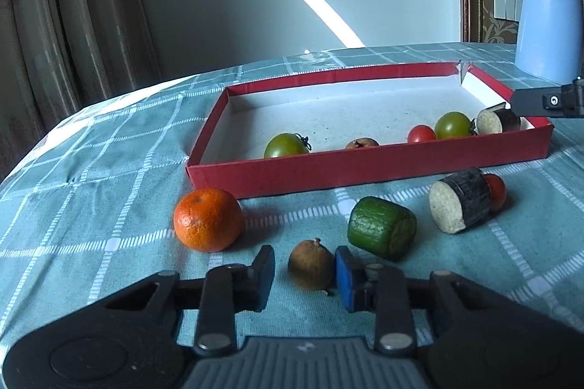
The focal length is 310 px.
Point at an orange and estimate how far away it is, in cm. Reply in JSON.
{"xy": [207, 216], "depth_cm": 17.4}
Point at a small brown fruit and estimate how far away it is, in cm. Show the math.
Position in the image: (311, 262)
Edges: (310, 240), (310, 290)
Size in pixels = 290 - 240 = 50 px
Actual size ~ 2.4 cm
Depth = focal length * actual size / size in pixels = 310 * 2.4 / 50 = 14.9 cm
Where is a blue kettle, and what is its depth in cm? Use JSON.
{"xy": [549, 43], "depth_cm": 38.5}
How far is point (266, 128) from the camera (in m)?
0.32
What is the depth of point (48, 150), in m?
0.39
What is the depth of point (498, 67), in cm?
46.6
